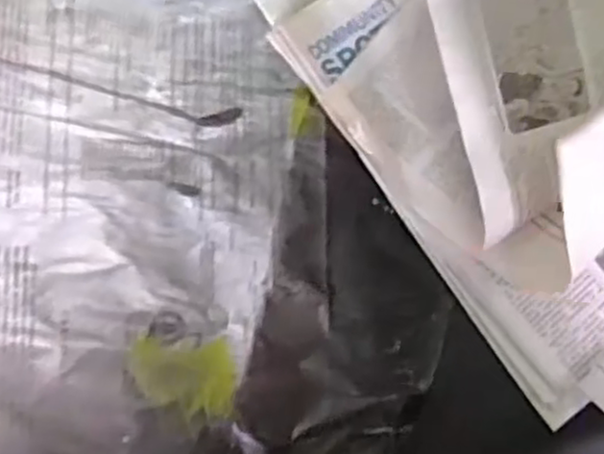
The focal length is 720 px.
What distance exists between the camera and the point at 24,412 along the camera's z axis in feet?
1.358

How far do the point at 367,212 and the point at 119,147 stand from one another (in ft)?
0.508

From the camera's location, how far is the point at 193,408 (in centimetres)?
43.6

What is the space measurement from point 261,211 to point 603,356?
23.4 centimetres

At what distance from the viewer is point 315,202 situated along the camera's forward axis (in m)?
0.461

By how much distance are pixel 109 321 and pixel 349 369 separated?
0.143 metres

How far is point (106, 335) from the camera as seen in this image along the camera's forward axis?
0.431 meters

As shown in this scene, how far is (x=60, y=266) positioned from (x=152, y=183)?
2.71 inches

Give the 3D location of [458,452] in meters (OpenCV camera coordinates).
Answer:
(0.125, 0.179, 0.567)

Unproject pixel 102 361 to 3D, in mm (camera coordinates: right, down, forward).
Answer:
(-109, 74, 430)

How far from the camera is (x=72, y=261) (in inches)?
16.96

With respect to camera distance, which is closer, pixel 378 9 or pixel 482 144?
pixel 482 144

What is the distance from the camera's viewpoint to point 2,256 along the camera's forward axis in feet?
1.383

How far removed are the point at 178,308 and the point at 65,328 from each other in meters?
0.060

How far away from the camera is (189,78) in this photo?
46.7 centimetres

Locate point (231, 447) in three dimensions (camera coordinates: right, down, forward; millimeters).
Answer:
(-39, 128, 438)

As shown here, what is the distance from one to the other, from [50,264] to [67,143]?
7.1 cm

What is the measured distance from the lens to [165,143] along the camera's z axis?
45.5 centimetres

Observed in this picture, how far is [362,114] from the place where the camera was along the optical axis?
1.479 feet

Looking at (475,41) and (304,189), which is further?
(304,189)

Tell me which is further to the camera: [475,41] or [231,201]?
[231,201]
